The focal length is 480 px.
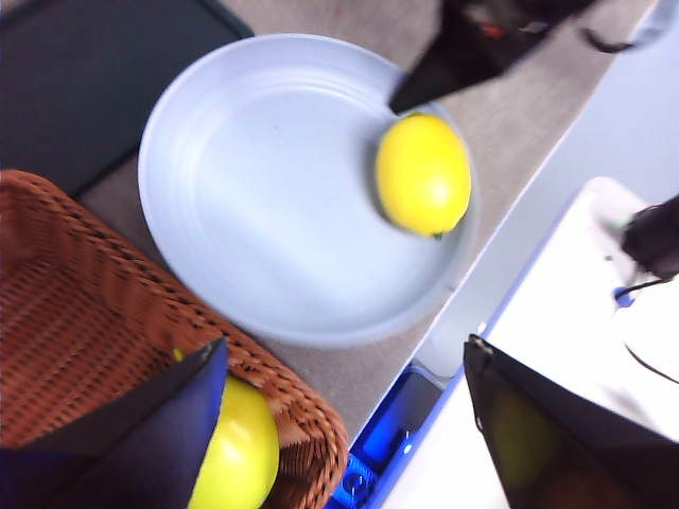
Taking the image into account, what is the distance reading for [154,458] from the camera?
0.287ft

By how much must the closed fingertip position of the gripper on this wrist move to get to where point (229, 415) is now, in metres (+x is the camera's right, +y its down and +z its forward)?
(-0.066, 0.063, 0.137)

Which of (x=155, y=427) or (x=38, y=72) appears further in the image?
(x=38, y=72)

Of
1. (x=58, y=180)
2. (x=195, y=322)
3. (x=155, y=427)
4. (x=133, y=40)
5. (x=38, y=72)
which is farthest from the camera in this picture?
(x=133, y=40)

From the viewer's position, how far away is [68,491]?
65 mm

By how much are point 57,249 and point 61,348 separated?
0.218ft

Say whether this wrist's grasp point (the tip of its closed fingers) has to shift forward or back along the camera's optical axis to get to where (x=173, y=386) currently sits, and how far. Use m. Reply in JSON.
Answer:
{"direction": "back", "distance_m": 0.033}

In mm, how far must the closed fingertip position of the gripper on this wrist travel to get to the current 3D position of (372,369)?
249

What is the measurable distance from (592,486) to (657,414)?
407 mm

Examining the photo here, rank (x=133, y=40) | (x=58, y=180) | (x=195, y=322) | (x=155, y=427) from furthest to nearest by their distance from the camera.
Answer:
(x=133, y=40) > (x=58, y=180) > (x=195, y=322) > (x=155, y=427)

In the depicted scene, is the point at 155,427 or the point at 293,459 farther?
the point at 293,459

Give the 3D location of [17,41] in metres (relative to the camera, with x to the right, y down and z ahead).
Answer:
(-0.273, -0.177, 0.397)

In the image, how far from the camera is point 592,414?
88mm

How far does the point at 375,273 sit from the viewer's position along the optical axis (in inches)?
15.00

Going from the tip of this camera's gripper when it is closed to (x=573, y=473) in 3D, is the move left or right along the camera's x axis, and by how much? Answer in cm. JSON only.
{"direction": "right", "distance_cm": 3.7}

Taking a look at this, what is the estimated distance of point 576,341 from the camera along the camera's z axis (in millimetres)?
411

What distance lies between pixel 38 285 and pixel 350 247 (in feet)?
0.73

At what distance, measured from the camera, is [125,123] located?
0.39 metres

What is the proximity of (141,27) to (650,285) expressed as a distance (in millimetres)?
511

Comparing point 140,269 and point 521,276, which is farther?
point 521,276

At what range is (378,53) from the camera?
0.47 meters

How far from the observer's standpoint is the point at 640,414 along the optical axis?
400 millimetres

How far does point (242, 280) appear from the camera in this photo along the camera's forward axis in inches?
13.85

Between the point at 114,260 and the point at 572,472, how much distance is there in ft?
0.95

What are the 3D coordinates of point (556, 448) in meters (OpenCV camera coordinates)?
(0.036, 0.033, 0.084)

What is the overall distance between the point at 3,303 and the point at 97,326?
62 millimetres

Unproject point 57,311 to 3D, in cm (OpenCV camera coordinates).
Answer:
(-19.8, 3.8, 33.2)
